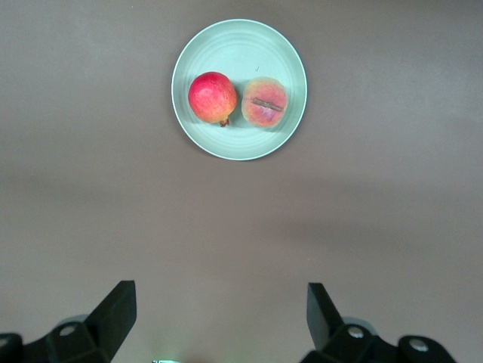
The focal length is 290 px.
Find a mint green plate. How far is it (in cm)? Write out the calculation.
Location: (244, 49)
Opposite edges: (239, 19), (239, 159)
Apparent size = 159 - 19 = 140 px
True size ≈ 22.8 cm
Distance = focal length * true size / apparent size = 290 * 22.8 / 140 = 47.2 cm
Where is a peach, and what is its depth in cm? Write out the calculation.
Location: (266, 100)
Opposite edges: (264, 77), (264, 126)
Apparent size = 126 - 77 = 49 px
True size ≈ 7.5 cm
Distance = focal length * true size / apparent size = 290 * 7.5 / 49 = 44.4 cm
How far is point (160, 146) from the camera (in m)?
0.529
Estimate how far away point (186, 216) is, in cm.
56.3
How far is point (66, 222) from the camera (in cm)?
56.3
